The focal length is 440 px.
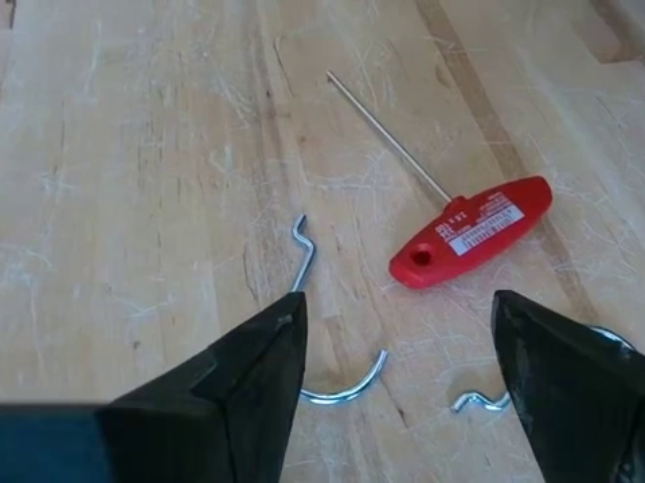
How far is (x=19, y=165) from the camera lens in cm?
19.9

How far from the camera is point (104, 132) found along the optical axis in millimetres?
208

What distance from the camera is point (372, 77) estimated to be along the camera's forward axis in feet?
0.738

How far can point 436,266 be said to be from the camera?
0.518ft

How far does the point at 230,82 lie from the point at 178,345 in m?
0.134

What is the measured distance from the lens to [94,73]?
0.746 ft

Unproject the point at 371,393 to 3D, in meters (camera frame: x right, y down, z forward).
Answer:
(0.017, 0.052, 0.148)

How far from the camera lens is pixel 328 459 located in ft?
0.456

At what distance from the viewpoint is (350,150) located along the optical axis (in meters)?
0.201

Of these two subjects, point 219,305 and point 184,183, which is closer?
point 219,305

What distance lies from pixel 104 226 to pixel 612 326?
204mm

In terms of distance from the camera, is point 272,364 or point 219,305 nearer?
point 272,364

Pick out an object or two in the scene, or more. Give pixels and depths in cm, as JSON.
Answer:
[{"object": "red-handled key", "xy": [470, 231], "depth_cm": 16.1}]

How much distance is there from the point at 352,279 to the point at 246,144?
0.083 m

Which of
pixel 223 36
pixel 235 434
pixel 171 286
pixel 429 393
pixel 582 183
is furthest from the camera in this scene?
pixel 223 36

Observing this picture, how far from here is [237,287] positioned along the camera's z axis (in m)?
0.169

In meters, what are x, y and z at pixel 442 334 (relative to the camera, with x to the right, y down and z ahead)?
(0.044, 0.034, 0.158)

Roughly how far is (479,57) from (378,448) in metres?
0.205
